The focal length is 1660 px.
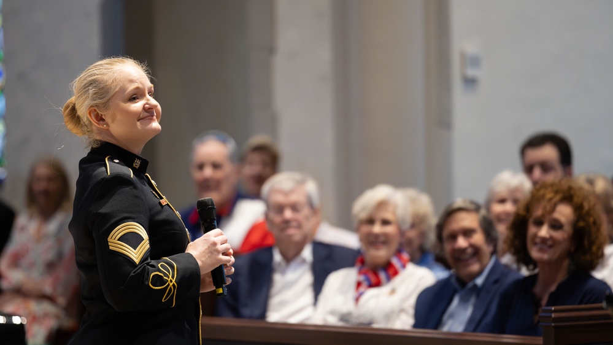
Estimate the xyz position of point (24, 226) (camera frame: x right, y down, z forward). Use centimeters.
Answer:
(-259, 50, 1532)

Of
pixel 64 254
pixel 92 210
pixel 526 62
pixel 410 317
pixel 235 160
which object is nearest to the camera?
pixel 92 210

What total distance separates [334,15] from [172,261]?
11.9m

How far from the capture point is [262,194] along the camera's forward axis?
36.8 feet

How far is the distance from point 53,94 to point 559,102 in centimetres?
556

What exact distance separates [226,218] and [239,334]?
4389 mm

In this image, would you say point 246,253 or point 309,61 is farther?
point 309,61

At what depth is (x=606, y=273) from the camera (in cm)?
857

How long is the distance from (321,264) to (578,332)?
4.10 metres

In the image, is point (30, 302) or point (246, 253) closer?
point (246, 253)

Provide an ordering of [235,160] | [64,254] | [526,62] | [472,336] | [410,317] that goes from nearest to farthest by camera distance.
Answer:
[472,336] → [410,317] → [235,160] → [64,254] → [526,62]

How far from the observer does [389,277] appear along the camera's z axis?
369 inches

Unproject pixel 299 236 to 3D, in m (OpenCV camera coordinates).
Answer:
(-0.04, 0.40, 10.36)

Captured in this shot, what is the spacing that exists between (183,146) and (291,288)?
8.76 meters

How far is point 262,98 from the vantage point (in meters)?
17.0

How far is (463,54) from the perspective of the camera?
17312mm

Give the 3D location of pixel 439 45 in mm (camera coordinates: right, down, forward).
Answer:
(1373, -1306, 17141)

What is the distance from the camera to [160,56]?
18844mm

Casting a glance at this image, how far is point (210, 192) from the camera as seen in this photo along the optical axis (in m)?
12.3

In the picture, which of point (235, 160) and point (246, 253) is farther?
point (235, 160)

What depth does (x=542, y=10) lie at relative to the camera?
18031mm

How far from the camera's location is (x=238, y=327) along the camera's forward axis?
26.0ft

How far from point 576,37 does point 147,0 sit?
4810 millimetres
